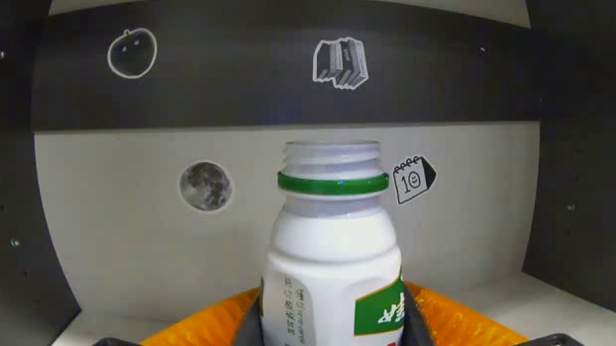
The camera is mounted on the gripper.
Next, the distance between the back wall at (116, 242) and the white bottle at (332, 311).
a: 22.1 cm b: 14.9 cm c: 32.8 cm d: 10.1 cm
a
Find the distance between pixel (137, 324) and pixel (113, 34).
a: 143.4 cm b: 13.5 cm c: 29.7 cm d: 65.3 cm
c
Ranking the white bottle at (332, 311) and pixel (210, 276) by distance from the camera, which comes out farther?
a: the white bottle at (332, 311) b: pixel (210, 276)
b
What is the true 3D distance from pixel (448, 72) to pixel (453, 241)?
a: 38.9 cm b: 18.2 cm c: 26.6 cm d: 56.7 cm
b
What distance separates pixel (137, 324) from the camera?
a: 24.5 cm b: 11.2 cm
a
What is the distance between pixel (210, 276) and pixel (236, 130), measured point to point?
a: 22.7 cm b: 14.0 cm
b
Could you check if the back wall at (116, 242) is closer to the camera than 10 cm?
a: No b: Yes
a
